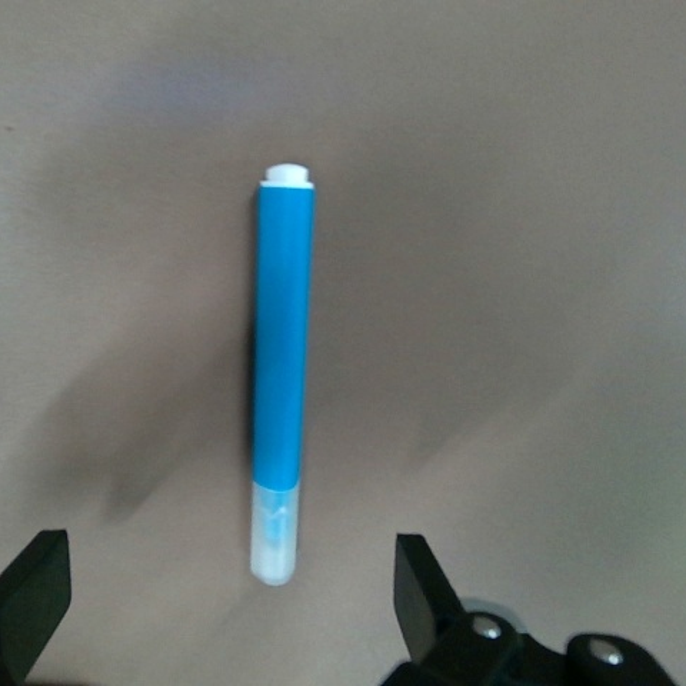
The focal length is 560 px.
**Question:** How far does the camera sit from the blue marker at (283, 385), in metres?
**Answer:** roughly 0.168 m

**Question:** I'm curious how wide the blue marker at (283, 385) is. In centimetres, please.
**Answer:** roughly 1.6 cm

